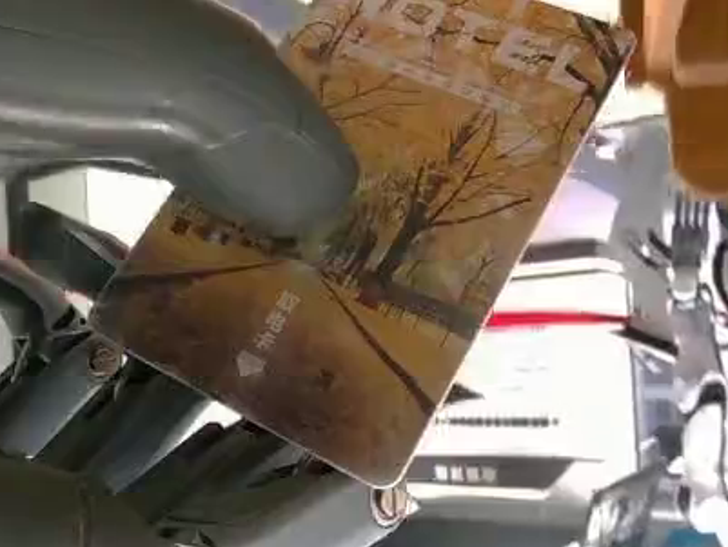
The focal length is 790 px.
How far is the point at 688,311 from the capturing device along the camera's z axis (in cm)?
195.5

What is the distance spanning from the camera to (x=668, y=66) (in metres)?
0.162

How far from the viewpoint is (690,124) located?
0.183m

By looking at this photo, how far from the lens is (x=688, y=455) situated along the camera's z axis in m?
1.893

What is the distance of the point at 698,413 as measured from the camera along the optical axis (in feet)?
6.191

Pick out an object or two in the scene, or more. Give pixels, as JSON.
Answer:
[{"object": "card", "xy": [364, 209]}]

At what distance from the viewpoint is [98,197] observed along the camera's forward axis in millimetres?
3463

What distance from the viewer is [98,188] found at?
3461mm
